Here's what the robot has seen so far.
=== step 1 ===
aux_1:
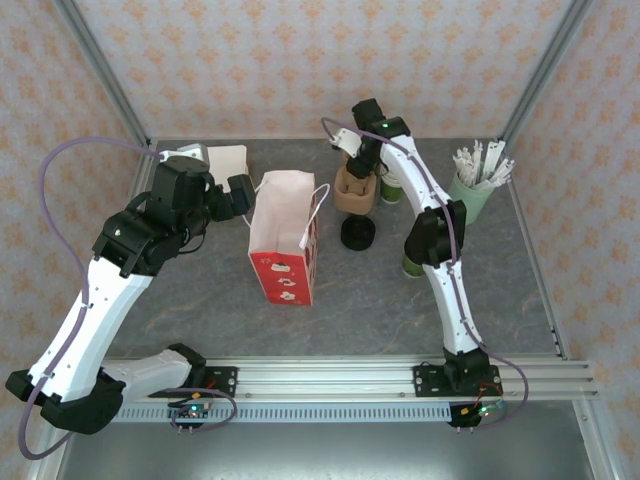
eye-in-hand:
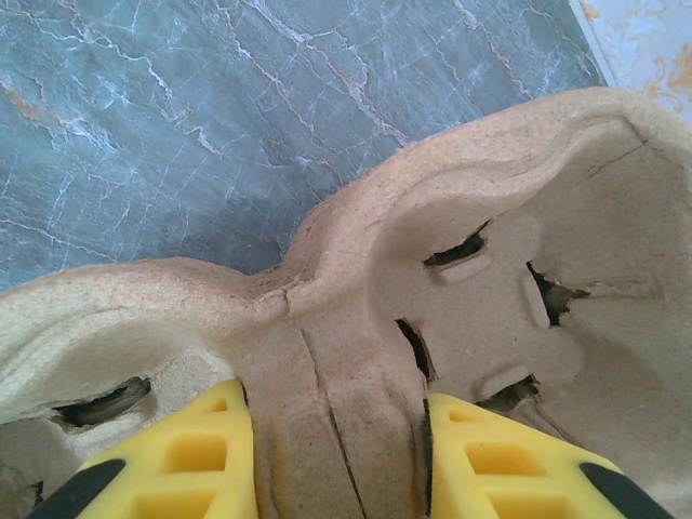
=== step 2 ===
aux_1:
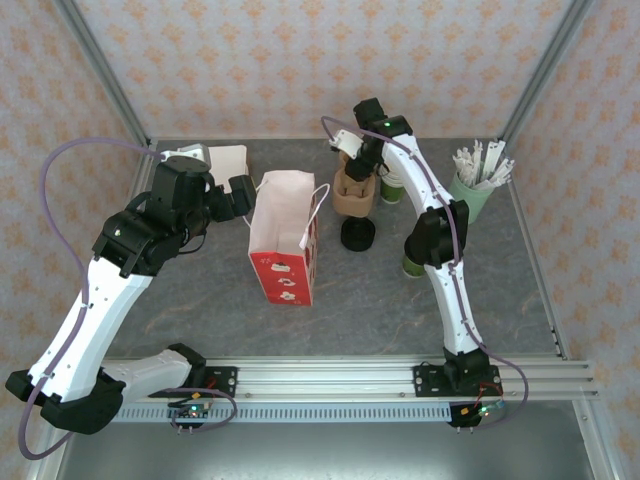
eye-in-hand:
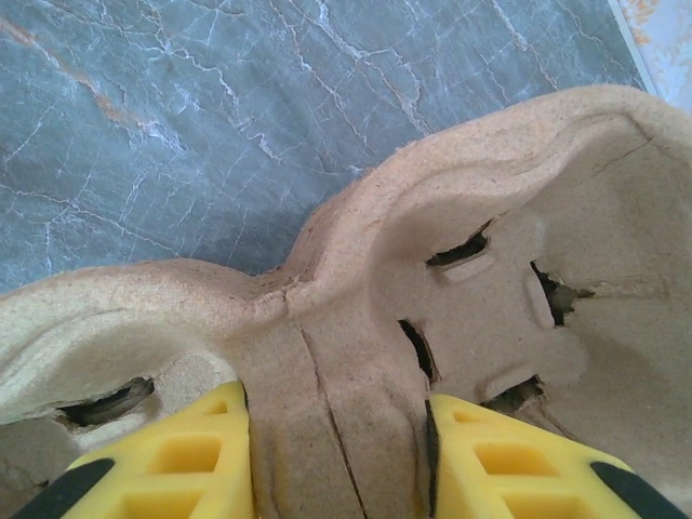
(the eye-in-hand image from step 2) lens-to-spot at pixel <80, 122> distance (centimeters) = 18.0
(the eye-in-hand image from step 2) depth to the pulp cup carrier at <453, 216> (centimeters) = 9.5
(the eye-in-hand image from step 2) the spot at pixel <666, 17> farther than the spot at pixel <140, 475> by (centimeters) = 17.0
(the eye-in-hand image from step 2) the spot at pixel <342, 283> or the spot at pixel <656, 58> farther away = spot at pixel <656, 58>
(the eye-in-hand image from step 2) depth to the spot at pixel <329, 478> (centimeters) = 7.1
